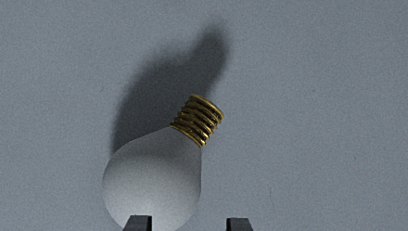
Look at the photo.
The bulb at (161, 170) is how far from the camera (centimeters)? The bulb at (161, 170) sits about 21.1 centimeters away.
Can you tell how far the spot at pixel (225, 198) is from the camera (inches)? Roughly 9.8 inches from the viewpoint.
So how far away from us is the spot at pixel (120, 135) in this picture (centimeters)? Somewhere near 23.9 centimeters.
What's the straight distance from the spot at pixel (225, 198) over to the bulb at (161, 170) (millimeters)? 45 millimeters or so.
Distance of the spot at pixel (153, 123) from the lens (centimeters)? Its depth is about 24.3 centimeters.
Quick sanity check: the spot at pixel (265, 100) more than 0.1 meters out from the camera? yes
